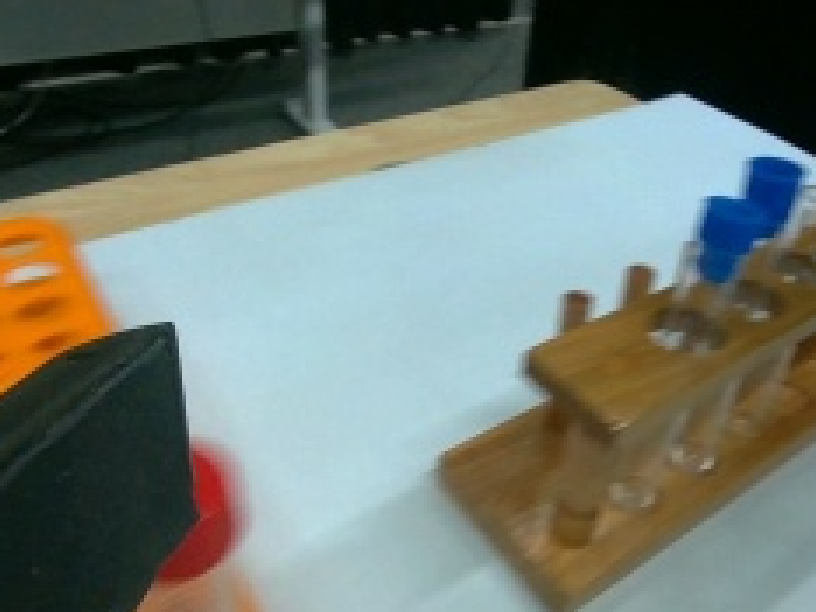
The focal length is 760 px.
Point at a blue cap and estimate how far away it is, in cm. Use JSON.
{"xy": [737, 222], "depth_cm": 19.5}
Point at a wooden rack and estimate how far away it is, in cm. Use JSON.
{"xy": [534, 473], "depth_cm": 26.0}
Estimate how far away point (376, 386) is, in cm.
30.9
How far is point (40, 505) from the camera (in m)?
0.063
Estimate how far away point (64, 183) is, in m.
1.586
